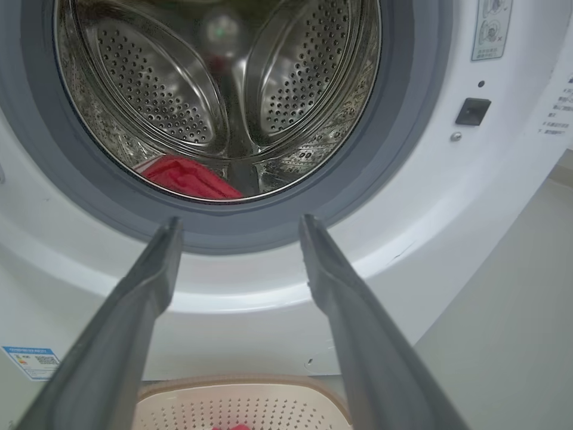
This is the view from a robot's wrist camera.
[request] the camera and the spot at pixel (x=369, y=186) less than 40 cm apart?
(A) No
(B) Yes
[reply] (B) Yes
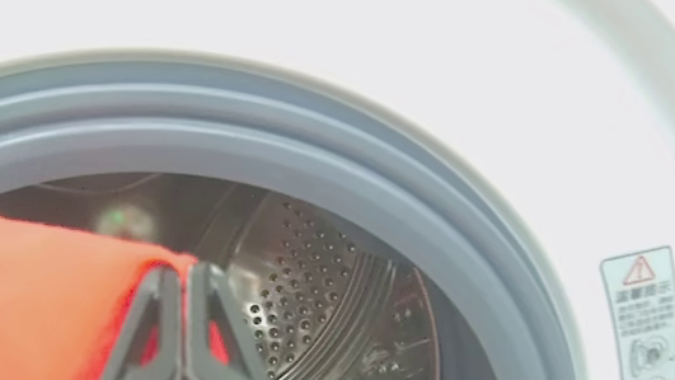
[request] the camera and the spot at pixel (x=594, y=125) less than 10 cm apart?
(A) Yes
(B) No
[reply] (B) No
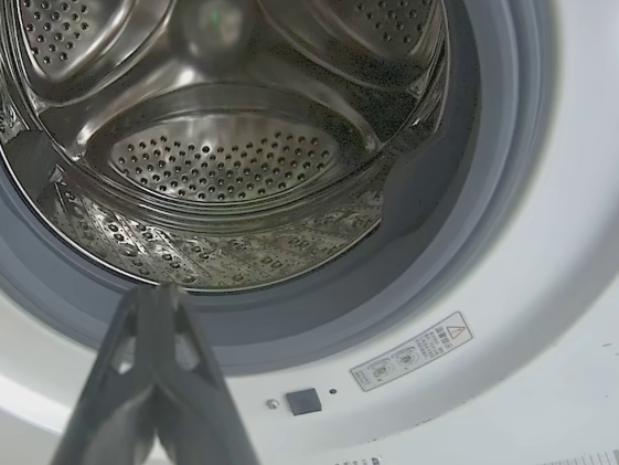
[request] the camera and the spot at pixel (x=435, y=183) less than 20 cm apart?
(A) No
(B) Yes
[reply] (A) No
